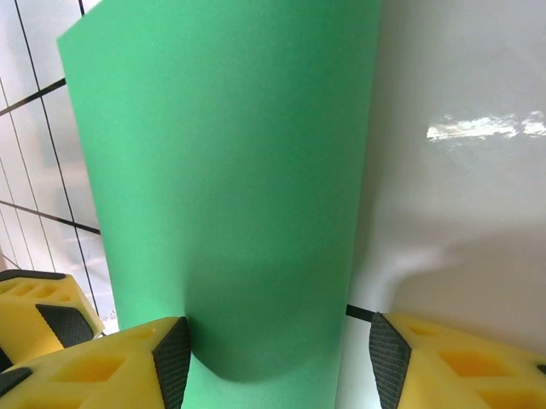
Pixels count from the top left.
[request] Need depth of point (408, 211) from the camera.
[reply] 8.6 centimetres
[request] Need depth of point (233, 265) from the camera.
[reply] 8.5 centimetres
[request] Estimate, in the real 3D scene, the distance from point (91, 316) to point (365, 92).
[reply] 14.0 centimetres
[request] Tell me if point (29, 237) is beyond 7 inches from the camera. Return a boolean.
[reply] True
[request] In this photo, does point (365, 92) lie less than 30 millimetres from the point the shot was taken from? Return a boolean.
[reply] False
